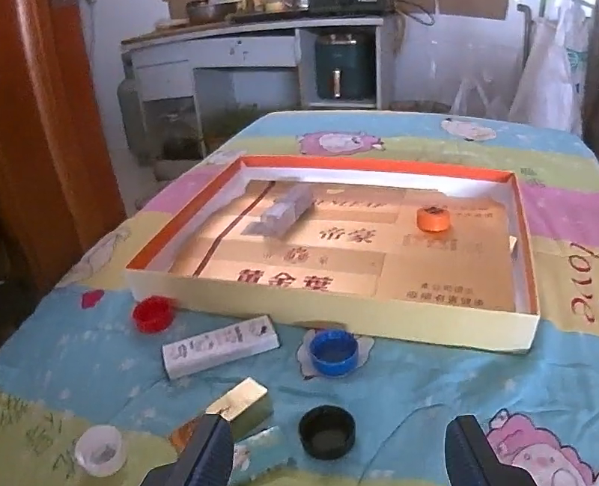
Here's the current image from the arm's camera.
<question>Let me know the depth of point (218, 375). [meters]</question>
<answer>0.280 meters</answer>
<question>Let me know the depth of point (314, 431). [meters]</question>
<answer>0.230 meters</answer>
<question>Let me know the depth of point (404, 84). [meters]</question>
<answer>2.085 meters</answer>
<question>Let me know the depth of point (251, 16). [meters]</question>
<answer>1.742 meters</answer>
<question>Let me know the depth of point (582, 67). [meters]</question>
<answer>1.269 meters</answer>
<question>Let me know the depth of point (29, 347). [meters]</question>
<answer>0.317 meters</answer>
